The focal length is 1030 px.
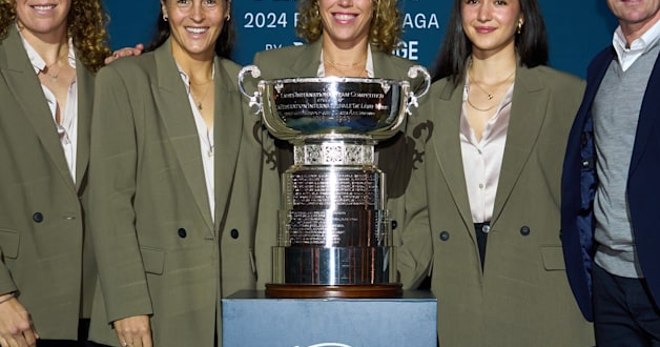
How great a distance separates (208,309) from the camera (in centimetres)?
278

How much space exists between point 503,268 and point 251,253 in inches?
28.0

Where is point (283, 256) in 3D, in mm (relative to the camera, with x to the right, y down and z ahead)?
(-107, 190, 2367)

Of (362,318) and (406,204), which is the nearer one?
(362,318)

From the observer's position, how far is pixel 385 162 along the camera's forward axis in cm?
297

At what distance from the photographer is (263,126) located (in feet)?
9.38

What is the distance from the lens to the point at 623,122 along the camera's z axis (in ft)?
9.39

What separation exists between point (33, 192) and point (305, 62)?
2.84 feet

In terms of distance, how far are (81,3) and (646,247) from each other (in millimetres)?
1800

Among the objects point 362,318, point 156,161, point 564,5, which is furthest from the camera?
point 564,5

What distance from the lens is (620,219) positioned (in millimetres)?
2843

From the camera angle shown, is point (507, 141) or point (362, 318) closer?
point (362, 318)

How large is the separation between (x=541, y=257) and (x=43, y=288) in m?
1.43

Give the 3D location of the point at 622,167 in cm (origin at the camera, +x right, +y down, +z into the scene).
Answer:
(81, -2, 284)

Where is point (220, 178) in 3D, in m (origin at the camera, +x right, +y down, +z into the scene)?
(-0.30, 0.01, 2.82)

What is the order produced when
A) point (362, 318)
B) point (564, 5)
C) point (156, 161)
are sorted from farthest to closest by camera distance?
point (564, 5) > point (156, 161) > point (362, 318)

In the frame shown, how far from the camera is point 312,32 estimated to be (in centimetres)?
314

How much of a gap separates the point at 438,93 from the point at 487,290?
0.60 m

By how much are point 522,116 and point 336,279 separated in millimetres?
936

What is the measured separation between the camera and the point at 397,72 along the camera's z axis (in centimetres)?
301

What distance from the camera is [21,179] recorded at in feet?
9.78

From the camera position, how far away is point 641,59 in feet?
9.56

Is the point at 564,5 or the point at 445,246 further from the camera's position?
the point at 564,5
